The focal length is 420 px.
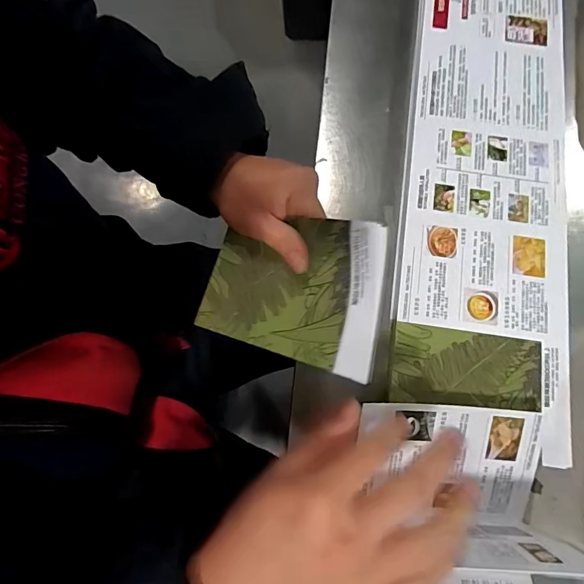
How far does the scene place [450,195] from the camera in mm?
445

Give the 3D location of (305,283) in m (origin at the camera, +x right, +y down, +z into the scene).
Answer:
(0.011, -0.007, 0.341)

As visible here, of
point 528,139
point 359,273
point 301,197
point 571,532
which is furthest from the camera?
point 528,139

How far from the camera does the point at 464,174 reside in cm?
45.2

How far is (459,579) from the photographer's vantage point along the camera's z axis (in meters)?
0.373

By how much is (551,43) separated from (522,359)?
0.388 m

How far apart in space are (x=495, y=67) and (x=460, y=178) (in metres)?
0.164

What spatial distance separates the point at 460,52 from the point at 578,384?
15.82 inches

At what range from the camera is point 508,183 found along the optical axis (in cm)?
45.1

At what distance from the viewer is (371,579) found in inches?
8.63

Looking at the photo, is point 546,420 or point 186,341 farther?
point 186,341

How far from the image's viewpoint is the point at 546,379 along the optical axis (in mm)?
403

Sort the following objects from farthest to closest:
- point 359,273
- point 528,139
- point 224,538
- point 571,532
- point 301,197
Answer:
point 528,139 → point 571,532 → point 301,197 → point 359,273 → point 224,538

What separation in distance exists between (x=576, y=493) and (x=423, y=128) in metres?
0.402

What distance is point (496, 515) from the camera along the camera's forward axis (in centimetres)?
39.4

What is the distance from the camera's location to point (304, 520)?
224mm

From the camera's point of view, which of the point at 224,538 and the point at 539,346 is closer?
the point at 224,538

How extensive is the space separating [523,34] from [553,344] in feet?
1.230

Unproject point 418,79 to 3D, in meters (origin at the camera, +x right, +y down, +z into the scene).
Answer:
(0.150, -0.251, 0.492)

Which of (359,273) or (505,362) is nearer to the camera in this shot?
(359,273)

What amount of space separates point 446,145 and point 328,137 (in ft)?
0.448

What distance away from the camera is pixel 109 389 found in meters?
0.301

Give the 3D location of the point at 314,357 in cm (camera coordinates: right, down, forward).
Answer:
(1.8, 5.0, 32.2)
